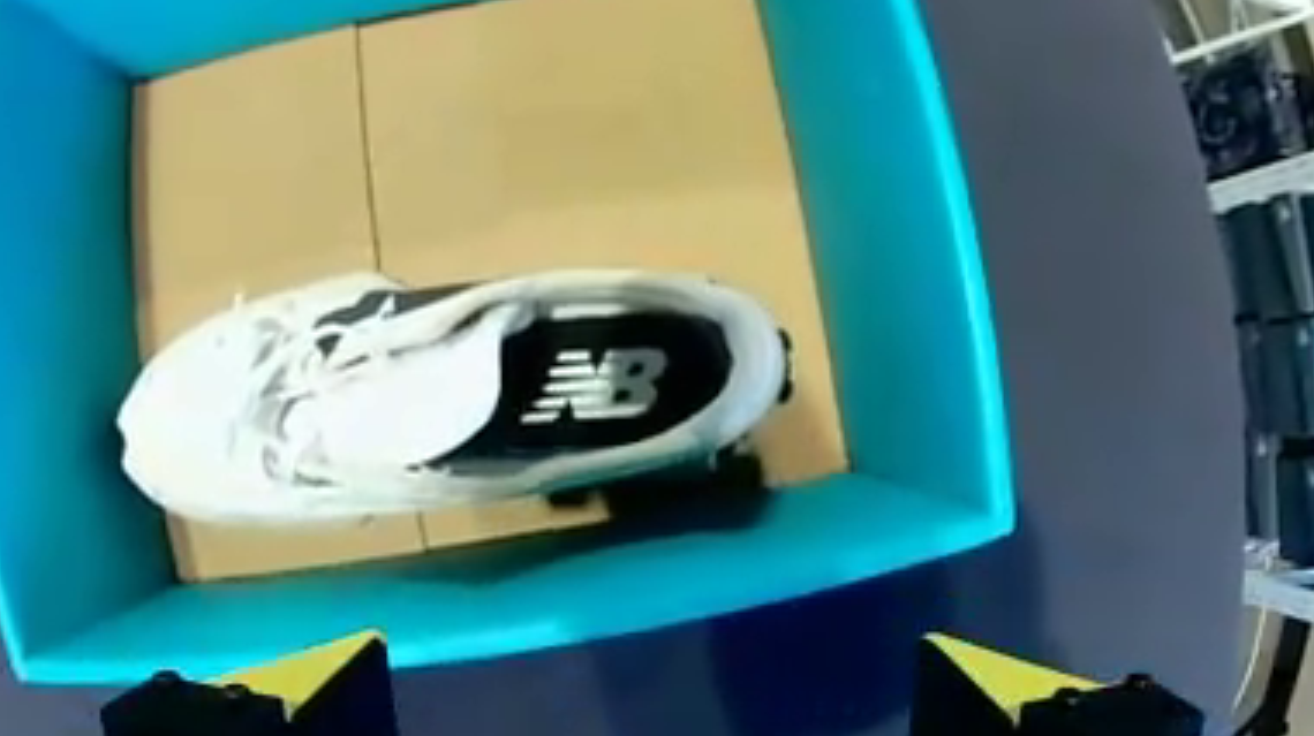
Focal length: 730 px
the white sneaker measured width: 7.2 cm
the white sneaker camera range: 22.0 cm
